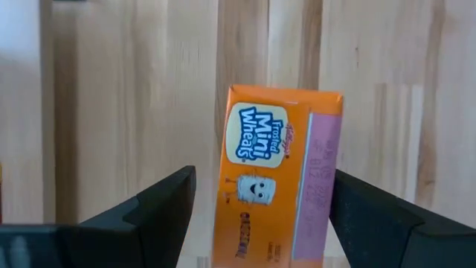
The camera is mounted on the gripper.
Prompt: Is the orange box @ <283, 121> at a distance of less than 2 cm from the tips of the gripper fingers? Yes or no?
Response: No

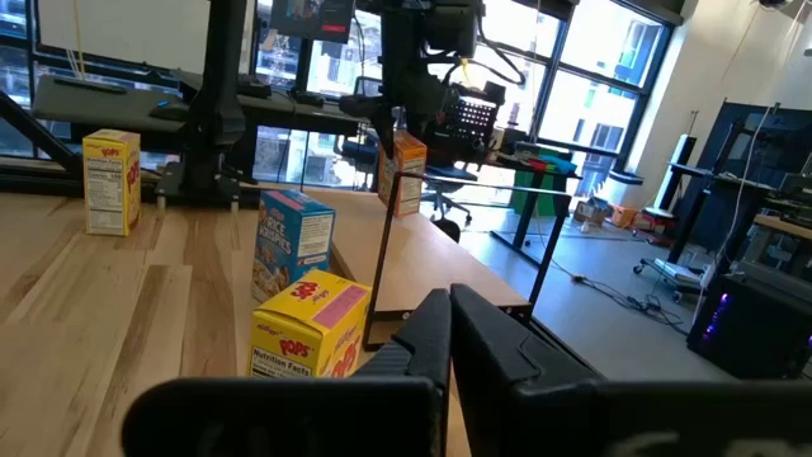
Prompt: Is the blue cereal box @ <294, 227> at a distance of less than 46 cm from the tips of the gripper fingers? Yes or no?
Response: Yes

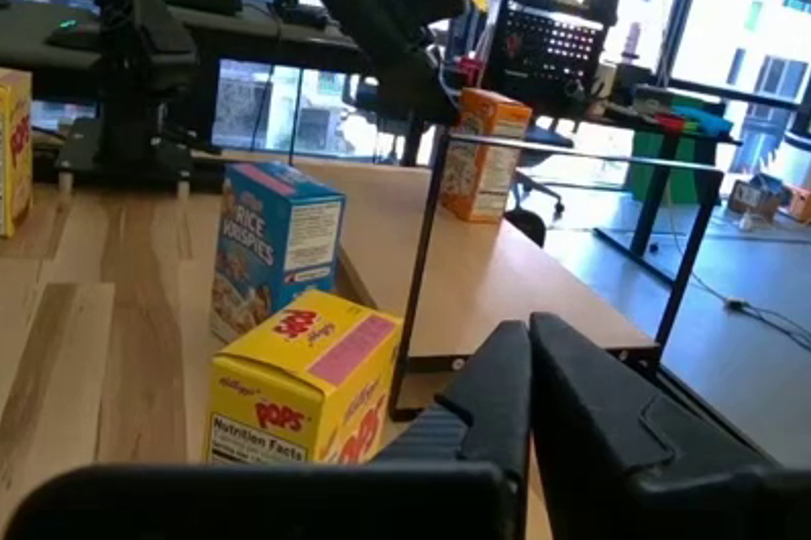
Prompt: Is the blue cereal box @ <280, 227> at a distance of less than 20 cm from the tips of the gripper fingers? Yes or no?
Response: No

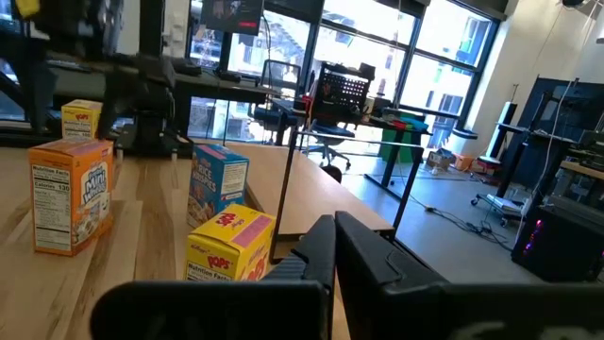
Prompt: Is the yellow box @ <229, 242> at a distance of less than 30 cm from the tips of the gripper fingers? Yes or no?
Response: Yes

